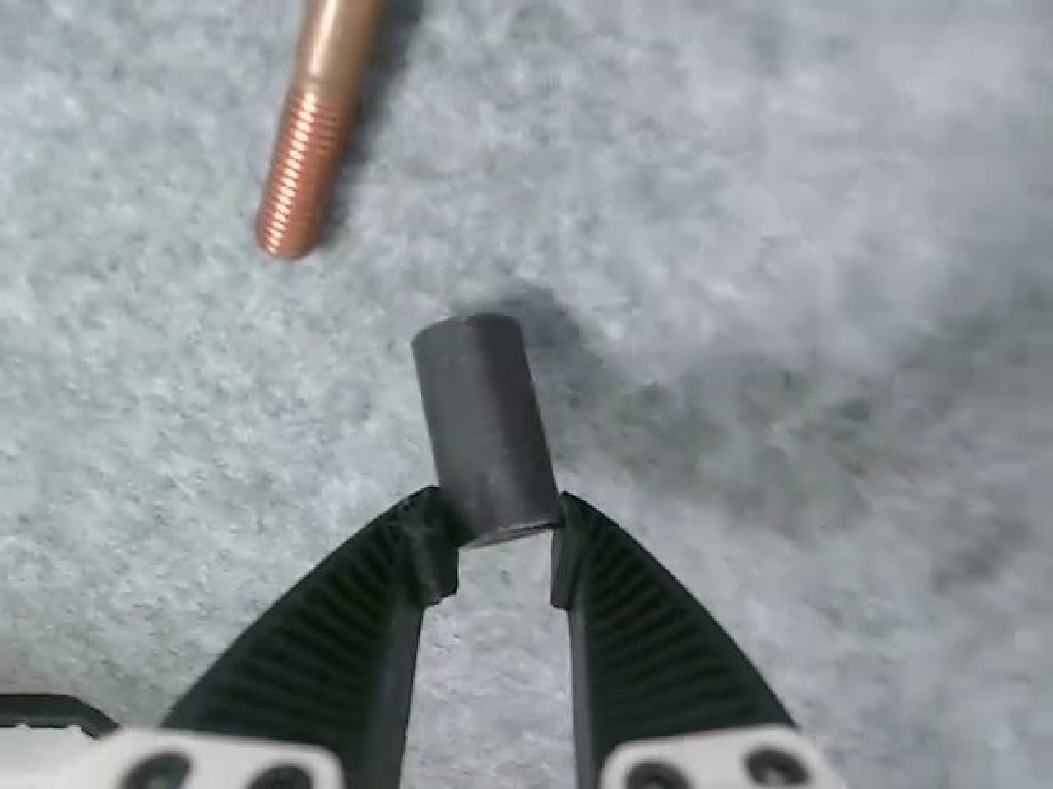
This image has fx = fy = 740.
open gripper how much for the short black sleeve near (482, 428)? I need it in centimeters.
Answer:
approx. 1.8 centimeters
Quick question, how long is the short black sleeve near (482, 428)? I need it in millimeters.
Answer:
approx. 35 millimeters
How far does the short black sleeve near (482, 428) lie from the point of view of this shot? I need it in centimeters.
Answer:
approx. 11.3 centimeters
